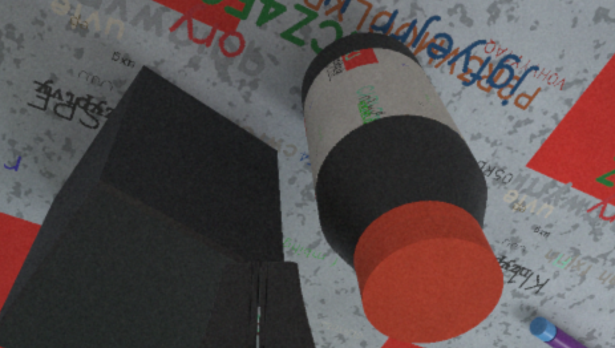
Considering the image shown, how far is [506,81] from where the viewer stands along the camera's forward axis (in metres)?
0.218

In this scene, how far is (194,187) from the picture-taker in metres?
0.168

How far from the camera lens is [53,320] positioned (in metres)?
0.165

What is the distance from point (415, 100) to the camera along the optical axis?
16.2 centimetres

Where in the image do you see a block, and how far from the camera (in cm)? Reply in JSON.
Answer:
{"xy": [144, 243], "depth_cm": 15.3}

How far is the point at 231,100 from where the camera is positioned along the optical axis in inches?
8.42

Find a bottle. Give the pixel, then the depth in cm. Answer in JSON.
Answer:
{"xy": [399, 190], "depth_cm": 13.6}
